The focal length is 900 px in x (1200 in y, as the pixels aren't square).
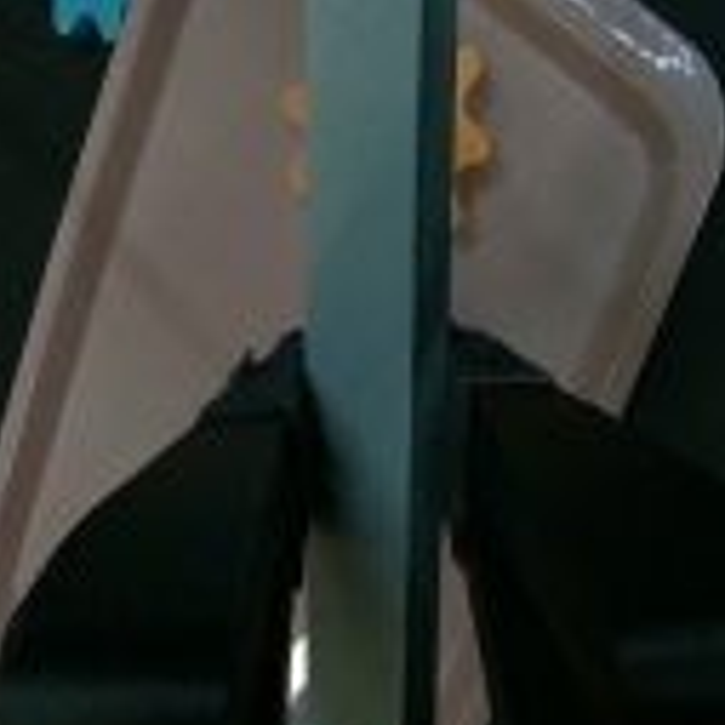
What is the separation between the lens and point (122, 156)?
0.236 meters

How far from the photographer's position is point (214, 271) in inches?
9.31

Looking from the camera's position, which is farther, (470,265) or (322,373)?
(470,265)

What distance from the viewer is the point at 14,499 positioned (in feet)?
0.830

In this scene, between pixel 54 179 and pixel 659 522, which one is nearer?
pixel 659 522

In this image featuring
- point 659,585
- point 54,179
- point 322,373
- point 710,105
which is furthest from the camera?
point 54,179

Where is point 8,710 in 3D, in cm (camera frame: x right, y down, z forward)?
(-2.8, 2.0, 7.1)

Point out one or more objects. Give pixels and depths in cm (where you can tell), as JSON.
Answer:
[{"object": "salmon-red plate", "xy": [191, 305], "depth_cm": 23.9}, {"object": "slender grey-blue wrench", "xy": [379, 54]}]

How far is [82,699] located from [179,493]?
0.025 meters

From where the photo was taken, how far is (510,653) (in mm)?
116

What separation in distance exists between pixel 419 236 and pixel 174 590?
1.82 inches

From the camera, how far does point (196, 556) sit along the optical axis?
0.084 metres

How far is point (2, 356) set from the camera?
0.259 metres

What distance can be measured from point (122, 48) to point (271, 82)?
0.040 m

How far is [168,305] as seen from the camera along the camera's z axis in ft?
0.791

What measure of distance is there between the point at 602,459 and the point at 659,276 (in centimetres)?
11.1

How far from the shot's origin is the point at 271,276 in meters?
0.232

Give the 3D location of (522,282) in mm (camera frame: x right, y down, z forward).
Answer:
(38, -15, 215)
